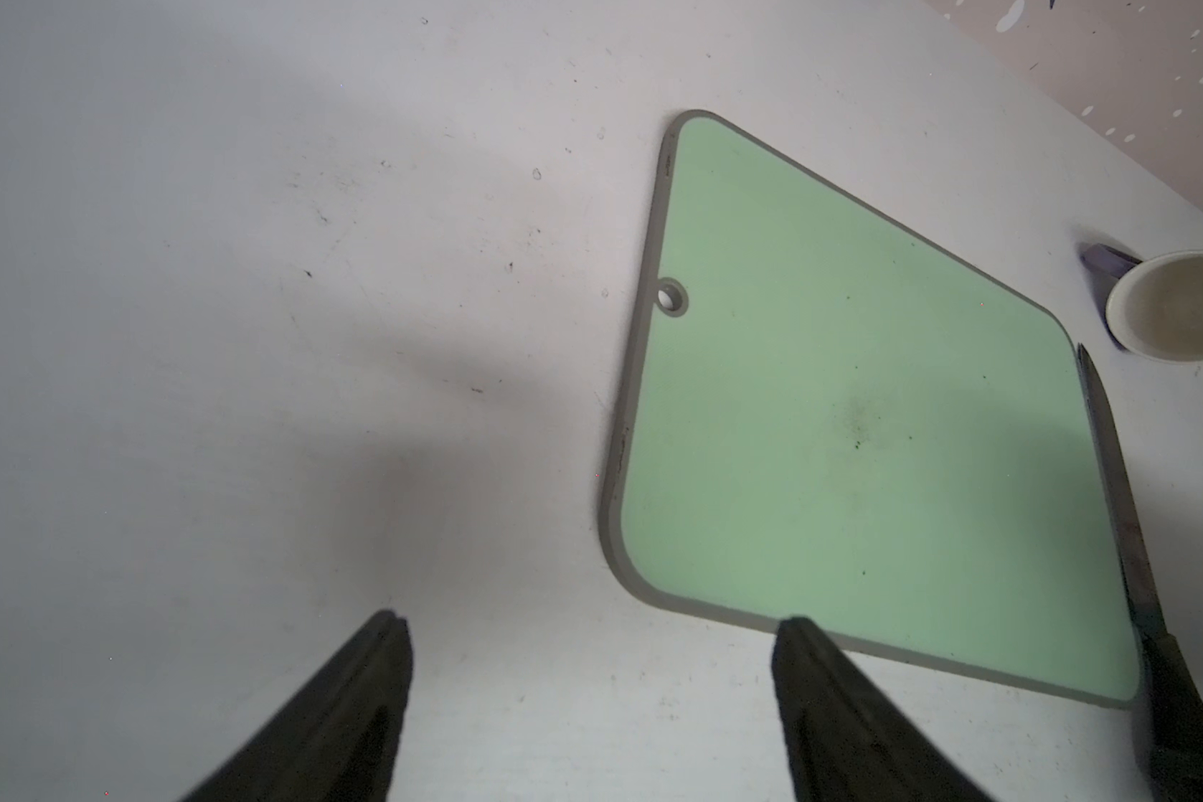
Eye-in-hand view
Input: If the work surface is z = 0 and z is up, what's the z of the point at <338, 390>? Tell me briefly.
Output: Its height is 0.0 cm.
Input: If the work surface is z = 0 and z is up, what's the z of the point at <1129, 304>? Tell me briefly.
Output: Its height is 1.8 cm.
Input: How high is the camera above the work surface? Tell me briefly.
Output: The camera is at 17.3 cm.
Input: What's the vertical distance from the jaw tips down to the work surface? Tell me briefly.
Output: I'd estimate 7.4 cm.
